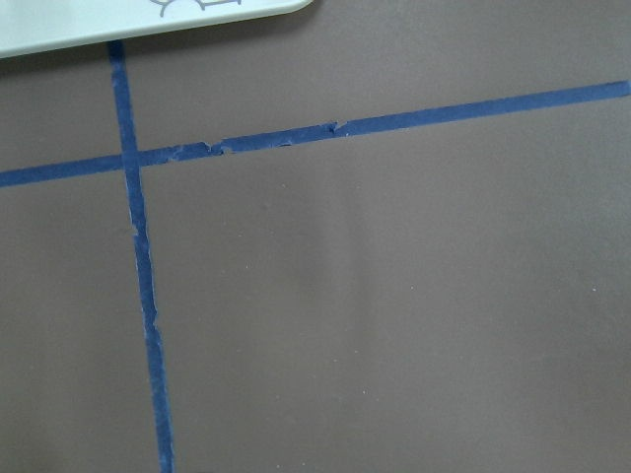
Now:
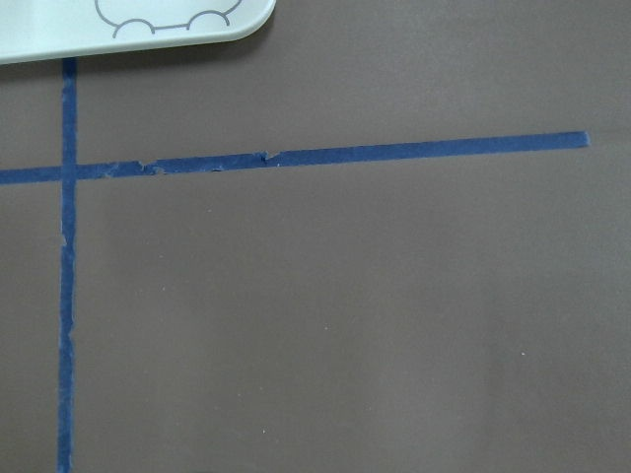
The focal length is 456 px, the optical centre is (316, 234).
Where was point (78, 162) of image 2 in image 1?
[139, 148]
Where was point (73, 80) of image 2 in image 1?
[122, 64]
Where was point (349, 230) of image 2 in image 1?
[423, 191]
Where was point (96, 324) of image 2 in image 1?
[181, 310]
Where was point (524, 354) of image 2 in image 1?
[594, 289]
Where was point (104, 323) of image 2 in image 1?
[189, 308]
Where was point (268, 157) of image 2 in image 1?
[336, 127]
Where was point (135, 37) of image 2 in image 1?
[184, 15]
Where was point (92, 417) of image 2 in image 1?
[189, 402]
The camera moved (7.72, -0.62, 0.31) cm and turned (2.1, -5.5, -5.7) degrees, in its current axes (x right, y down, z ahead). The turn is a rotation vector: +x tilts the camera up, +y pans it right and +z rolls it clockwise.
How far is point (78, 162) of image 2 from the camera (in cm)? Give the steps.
Same point in image 1: (139, 148)
Lens distortion: small
Corrected for the turn = (139, 148) rotated by (-2.1, 5.5, 5.7) degrees = (197, 153)
Parallax in x = 197 - 78 = 119 px
Pixels from centre = 197 - 316 = -119 px
Depth = (focal length * move right - pixels from centre * move ahead) / parallax = (456 * 7.72 - (-119) * 0.31) / 119 = (3520.32 - (-36.89)) / 119 = 3557.21 / 119 = 29.9 cm
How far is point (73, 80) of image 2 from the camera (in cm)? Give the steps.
Same point in image 1: (122, 64)
Lens distortion: small
Corrected for the turn = (122, 64) rotated by (-2.1, 5.5, 5.7) degrees = (190, 73)
Parallax in x = 190 - 73 = 117 px
Pixels from centre = 190 - 316 = -126 px
Depth = (focal length * move right - pixels from centre * move ahead) / parallax = (456 * 7.72 - (-126) * 0.31) / 117 = (3520.32 - (-39.06)) / 117 = 3559.38 / 117 = 30.4 cm
